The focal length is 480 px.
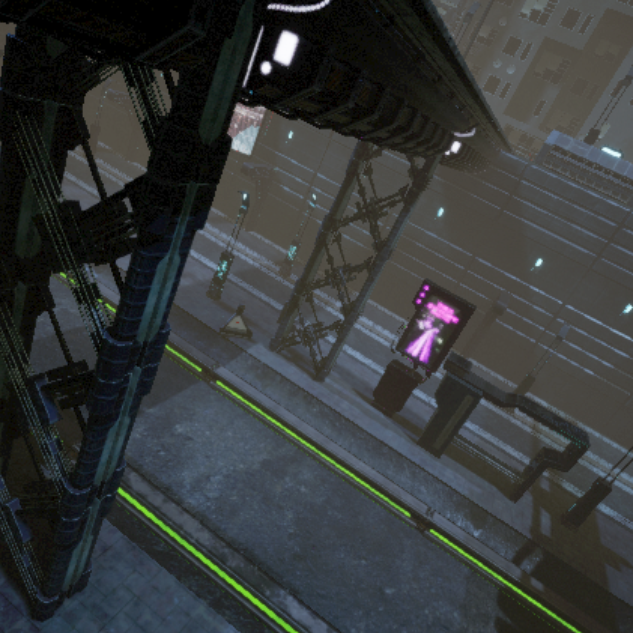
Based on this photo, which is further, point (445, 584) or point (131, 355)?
point (445, 584)

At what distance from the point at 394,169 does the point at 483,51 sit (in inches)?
691

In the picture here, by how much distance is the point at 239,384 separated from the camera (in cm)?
1935

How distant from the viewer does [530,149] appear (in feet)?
135

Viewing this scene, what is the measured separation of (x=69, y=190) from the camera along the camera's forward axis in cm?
2867

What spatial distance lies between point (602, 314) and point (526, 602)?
18335mm

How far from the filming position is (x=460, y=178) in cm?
2962

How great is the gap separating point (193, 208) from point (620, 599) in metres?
19.9

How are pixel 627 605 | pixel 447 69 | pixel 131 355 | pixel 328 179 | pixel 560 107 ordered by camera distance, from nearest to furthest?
pixel 131 355
pixel 447 69
pixel 627 605
pixel 328 179
pixel 560 107

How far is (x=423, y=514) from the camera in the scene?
55.9ft

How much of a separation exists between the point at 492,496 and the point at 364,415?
5.96 meters

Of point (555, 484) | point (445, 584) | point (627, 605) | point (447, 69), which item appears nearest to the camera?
point (447, 69)

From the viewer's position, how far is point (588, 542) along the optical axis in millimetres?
19102

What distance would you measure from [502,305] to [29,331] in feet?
78.5

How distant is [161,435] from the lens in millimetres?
16242

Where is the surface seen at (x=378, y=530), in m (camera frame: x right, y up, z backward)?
(2.14, -7.44, -16.51)

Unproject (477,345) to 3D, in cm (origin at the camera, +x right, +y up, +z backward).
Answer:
(1040, -190, -3113)

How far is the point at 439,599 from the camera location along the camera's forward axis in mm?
15015

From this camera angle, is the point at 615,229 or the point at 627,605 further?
the point at 615,229

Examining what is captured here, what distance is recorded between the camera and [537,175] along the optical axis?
2794 centimetres

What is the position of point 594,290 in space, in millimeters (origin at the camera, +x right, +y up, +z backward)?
(16229, 1446, -28208)

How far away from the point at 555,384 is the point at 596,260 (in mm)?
7866

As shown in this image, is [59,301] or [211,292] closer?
[59,301]
